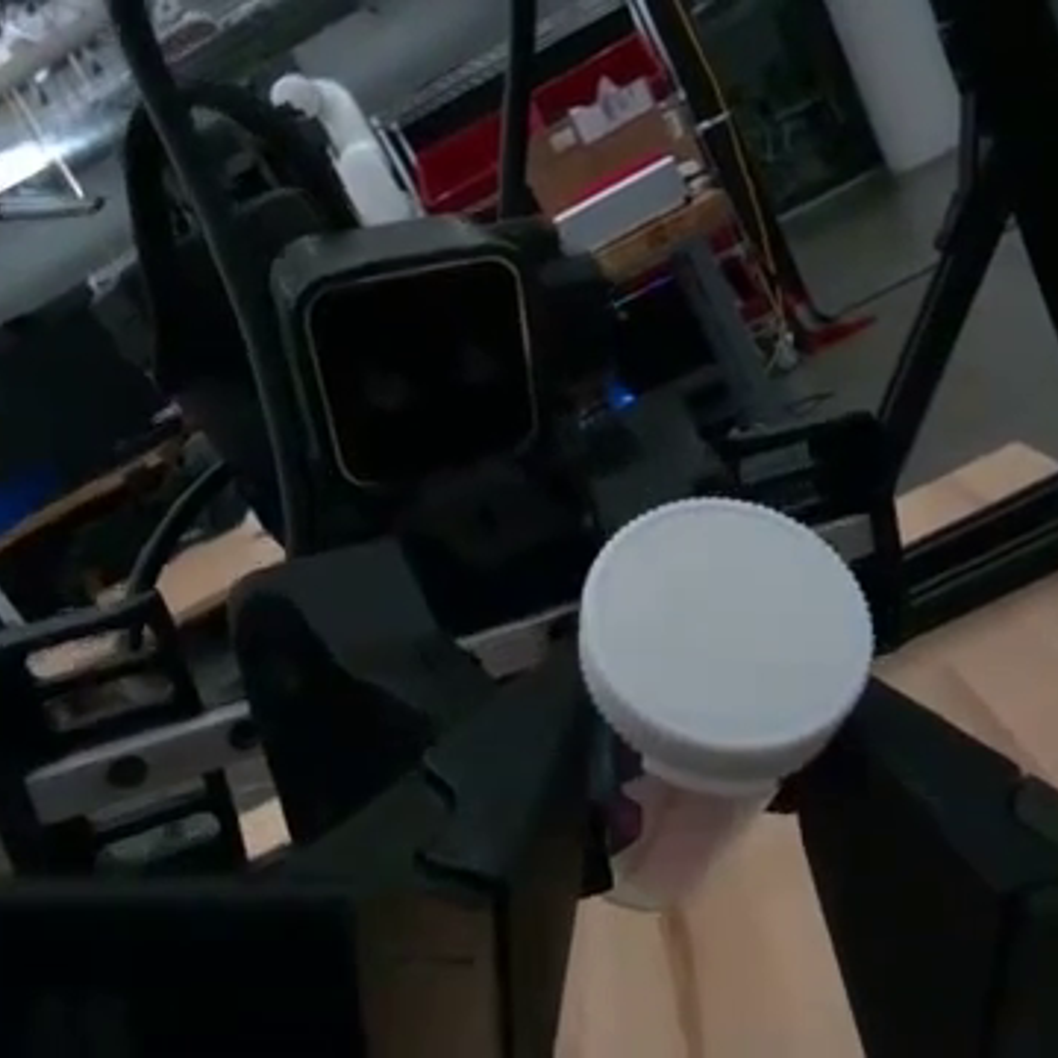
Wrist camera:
To fit around the cap at (724, 630), the fingers should spread 2.7cm.
From where the picture was taken, the cap at (724, 630) is about 8.6cm away.
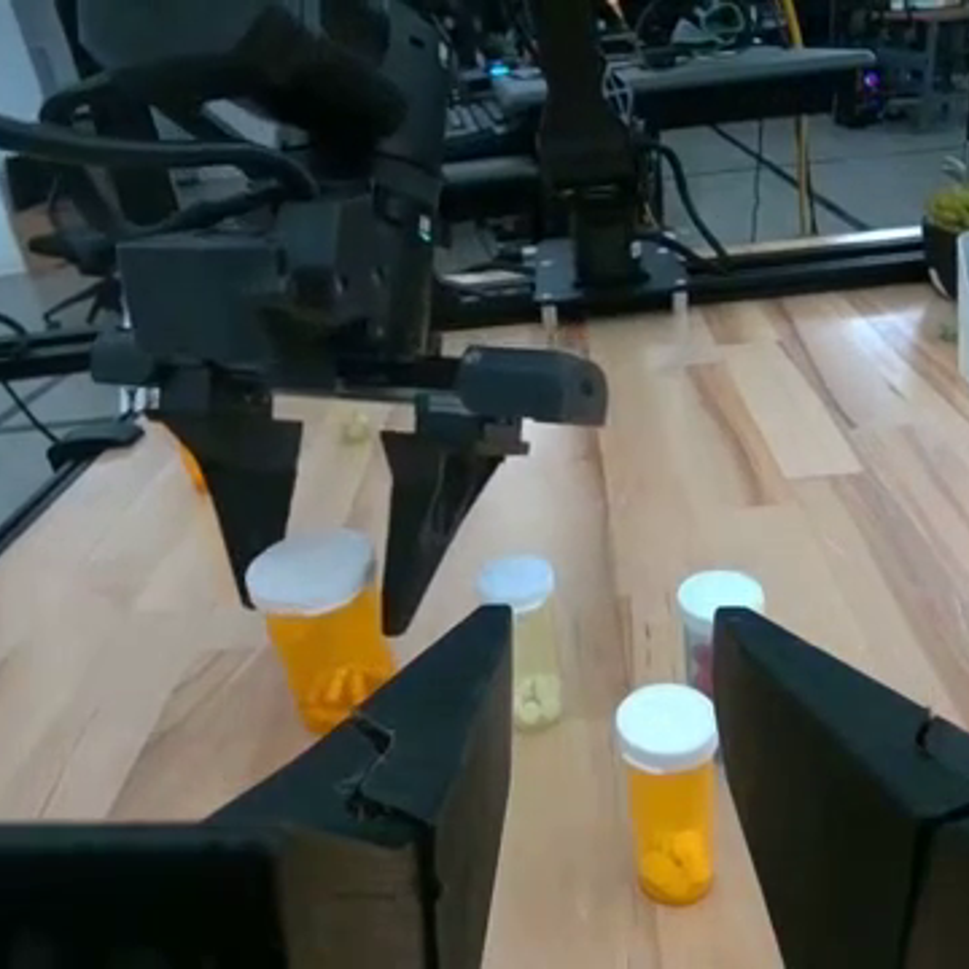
From where the picture was taken, the cap at (313, 571) is about 30.4cm away.
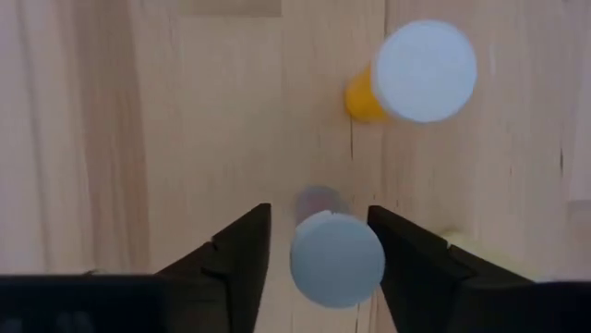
From where the picture was taken, the pale grey cap at (337, 259) is about 7.9cm away.
